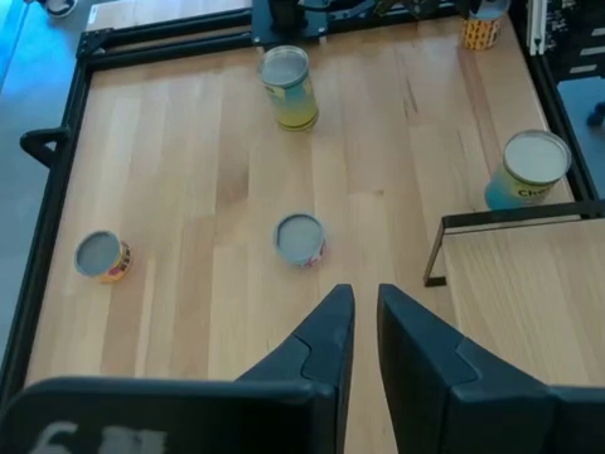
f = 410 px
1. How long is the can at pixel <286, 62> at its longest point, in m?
roughly 0.117 m
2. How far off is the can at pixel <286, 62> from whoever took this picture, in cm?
roughly 53.8 cm
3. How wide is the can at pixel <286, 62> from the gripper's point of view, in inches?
roughly 2.3 in
